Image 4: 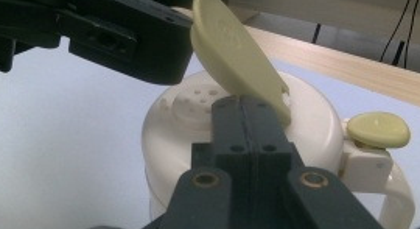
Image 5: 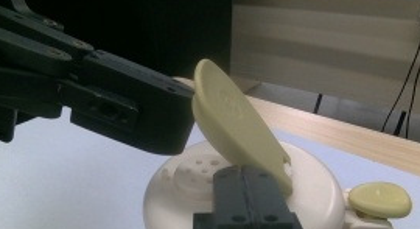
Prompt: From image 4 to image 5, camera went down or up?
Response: up

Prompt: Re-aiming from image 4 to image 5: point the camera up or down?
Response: up

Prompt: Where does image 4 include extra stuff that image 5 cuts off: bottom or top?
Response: bottom

